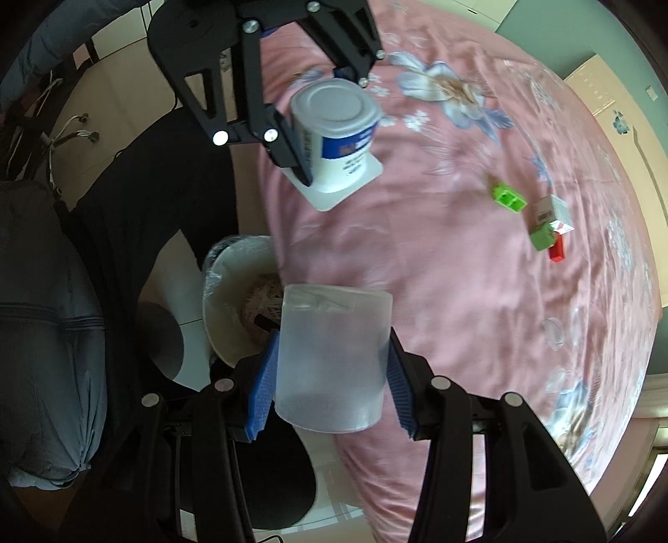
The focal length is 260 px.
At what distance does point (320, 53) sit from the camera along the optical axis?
28.1 centimetres

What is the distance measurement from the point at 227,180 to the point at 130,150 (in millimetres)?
195

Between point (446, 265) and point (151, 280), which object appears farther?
point (151, 280)

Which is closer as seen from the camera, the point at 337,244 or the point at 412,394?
the point at 412,394

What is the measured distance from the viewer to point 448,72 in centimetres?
33.2

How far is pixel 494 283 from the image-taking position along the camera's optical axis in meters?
0.233

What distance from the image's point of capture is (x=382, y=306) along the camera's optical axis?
0.104 meters

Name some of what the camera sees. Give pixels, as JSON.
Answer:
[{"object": "clear frosted plastic cup", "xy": [331, 359]}, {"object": "lined waste bin", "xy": [240, 301]}]

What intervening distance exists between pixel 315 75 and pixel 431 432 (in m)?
0.360

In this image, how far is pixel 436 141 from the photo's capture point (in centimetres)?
25.9

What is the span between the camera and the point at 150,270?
363 mm

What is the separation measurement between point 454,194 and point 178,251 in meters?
0.757

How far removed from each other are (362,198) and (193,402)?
0.682 ft

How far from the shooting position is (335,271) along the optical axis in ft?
0.766

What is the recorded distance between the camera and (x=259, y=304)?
0.669m

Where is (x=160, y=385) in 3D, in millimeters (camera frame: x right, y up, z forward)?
(-243, -159, 280)

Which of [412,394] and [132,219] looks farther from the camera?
[132,219]

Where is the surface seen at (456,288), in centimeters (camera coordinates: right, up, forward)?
(11.5, -1.3, 21.6)
